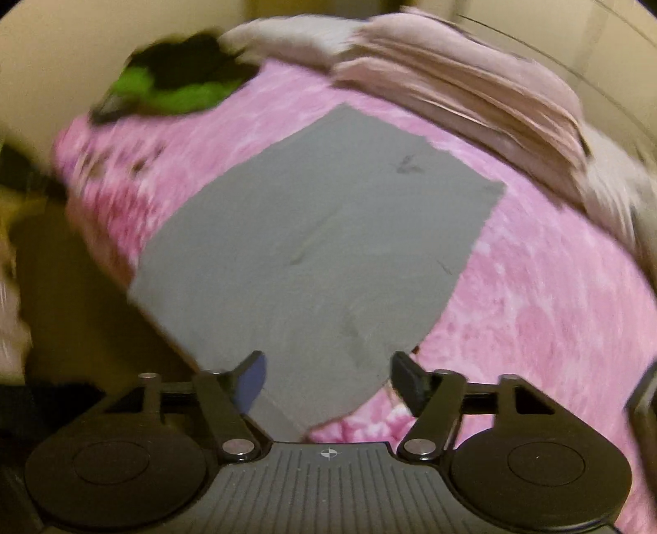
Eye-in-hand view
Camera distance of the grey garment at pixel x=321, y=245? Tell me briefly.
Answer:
48.9 centimetres, roughly.
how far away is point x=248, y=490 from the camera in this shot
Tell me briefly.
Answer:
Roughly 4.3 centimetres.
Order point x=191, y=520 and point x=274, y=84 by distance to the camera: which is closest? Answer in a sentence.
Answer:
Point x=191, y=520 is closer to the camera.
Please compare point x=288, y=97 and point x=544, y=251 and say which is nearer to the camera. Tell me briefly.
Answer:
Looks like point x=544, y=251.
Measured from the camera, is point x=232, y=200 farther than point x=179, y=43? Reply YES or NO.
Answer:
NO.
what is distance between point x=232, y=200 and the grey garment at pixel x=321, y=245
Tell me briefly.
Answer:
Somewhere around 18.6 centimetres.
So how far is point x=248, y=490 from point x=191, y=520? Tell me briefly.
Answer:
Around 1.3 centimetres, point to point.
